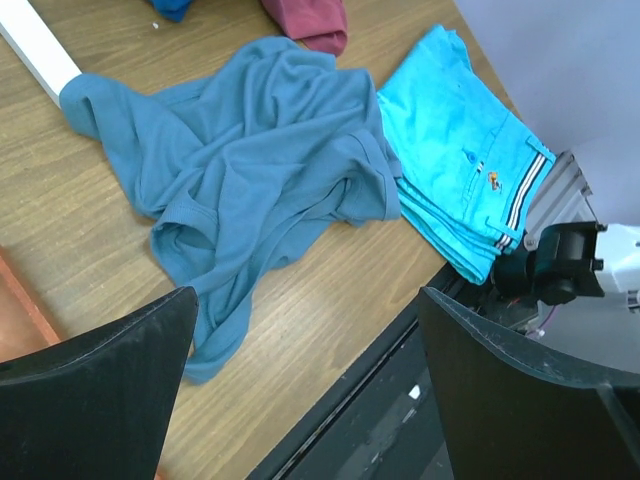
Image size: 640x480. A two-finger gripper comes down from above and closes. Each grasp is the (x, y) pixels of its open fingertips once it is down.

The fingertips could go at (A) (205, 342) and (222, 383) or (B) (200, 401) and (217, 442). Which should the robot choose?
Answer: A

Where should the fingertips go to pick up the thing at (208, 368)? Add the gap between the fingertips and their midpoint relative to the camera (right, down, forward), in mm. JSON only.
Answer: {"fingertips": [[204, 342], [220, 383]], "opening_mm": 38, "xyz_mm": [-95, 102, 337]}

